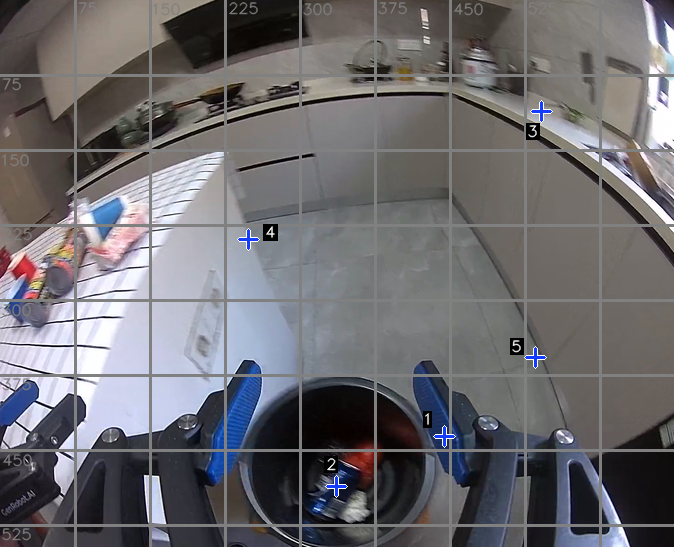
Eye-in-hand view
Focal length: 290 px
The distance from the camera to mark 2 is 357 mm.
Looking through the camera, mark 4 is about 703 mm away.
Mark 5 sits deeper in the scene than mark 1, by 873 mm.
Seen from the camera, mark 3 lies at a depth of 890 mm.
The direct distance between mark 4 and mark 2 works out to 594 mm.
